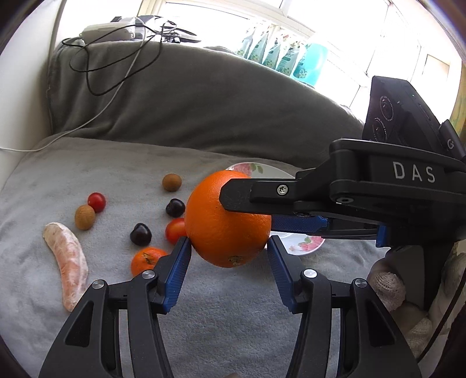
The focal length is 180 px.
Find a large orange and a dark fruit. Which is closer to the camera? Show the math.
Large orange: pixel (227, 239), depth ≈ 10.1 cm
Dark fruit: pixel (141, 235), depth ≈ 17.0 cm
Compare the depths: 10.1 < 17.0
Answer: large orange
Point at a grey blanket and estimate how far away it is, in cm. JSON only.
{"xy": [229, 322], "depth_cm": 14.0}
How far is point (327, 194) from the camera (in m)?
0.064
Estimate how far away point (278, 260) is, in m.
0.093
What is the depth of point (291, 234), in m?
0.249
